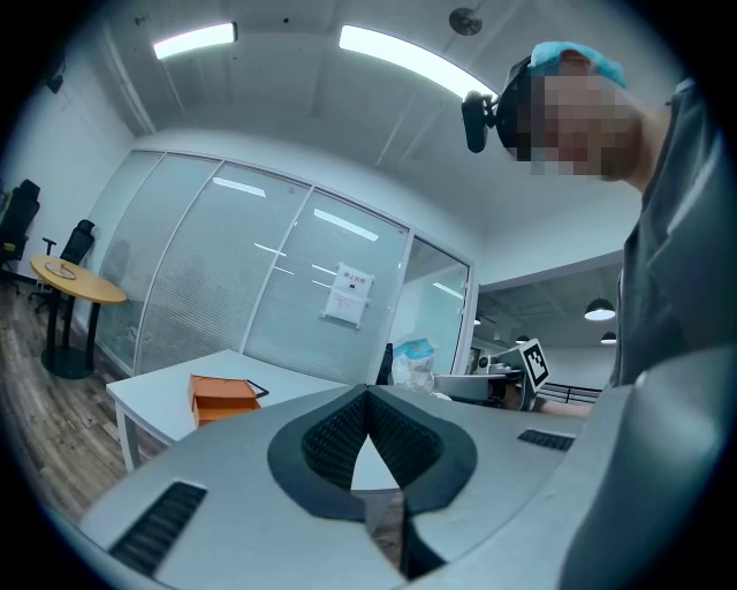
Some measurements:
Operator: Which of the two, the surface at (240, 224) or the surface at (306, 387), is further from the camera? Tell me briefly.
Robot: The surface at (240, 224), I'd say.
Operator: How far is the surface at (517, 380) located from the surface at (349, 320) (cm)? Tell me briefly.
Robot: Looks like 133 centimetres.
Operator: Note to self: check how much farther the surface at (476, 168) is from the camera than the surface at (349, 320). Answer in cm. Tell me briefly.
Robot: Around 35 centimetres deeper.
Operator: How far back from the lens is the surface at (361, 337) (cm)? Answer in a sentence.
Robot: I'd estimate 145 centimetres.
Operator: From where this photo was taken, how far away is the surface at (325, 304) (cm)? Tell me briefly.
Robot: 140 centimetres, roughly.
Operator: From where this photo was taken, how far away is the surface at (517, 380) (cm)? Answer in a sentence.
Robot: It's about 16 centimetres away.
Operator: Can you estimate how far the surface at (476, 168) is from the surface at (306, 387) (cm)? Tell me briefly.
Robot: ~300 centimetres
